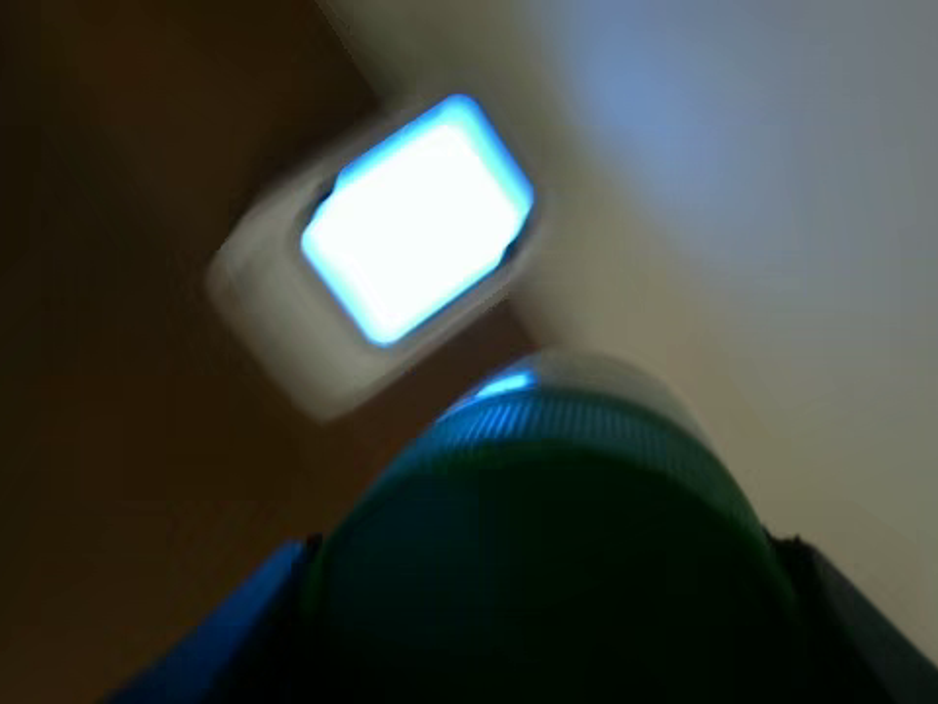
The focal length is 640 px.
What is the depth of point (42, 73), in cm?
28.0
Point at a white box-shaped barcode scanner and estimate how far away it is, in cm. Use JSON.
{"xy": [370, 255], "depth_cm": 27.6}
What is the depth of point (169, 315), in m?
0.293
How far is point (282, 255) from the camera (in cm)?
26.6
